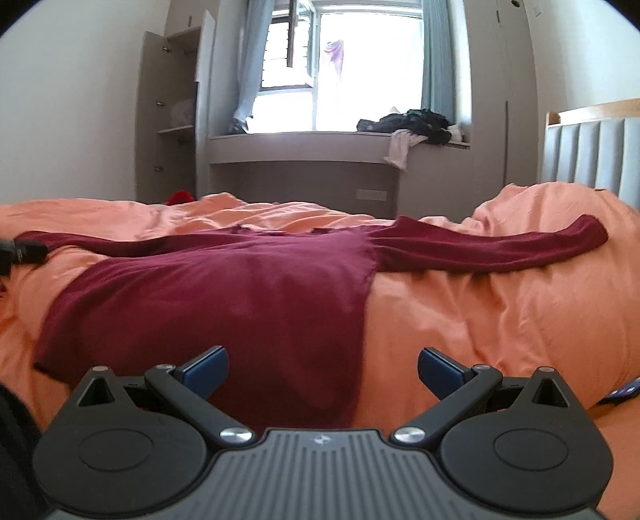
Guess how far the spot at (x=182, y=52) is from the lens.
About 72.9in

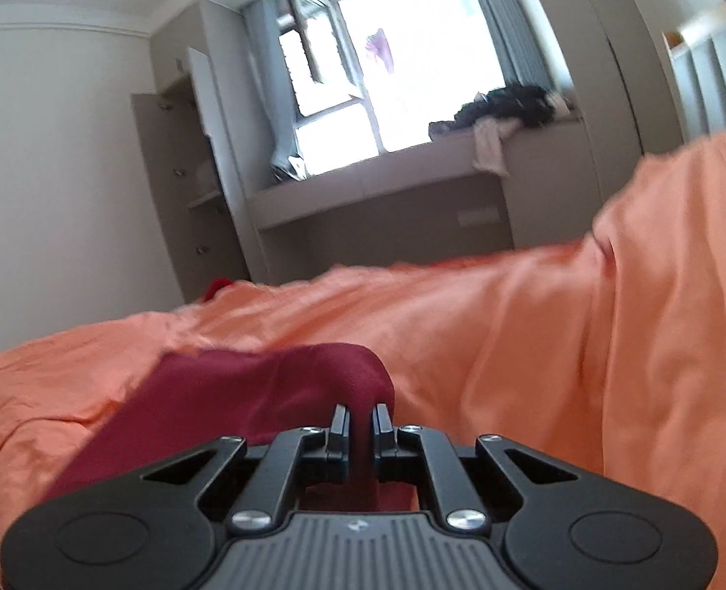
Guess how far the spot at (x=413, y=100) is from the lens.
About 89.3in

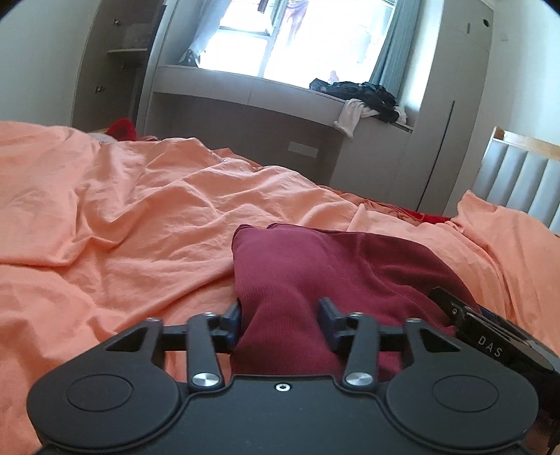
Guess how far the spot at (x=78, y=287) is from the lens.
About 8.0in

